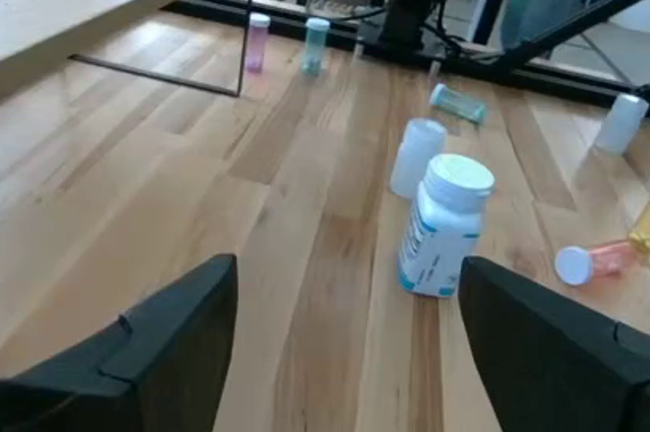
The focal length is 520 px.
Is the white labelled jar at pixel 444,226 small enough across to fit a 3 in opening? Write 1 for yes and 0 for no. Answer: 1
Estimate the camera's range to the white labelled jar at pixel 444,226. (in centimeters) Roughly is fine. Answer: 30 cm
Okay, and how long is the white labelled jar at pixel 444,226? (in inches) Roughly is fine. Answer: 4 in
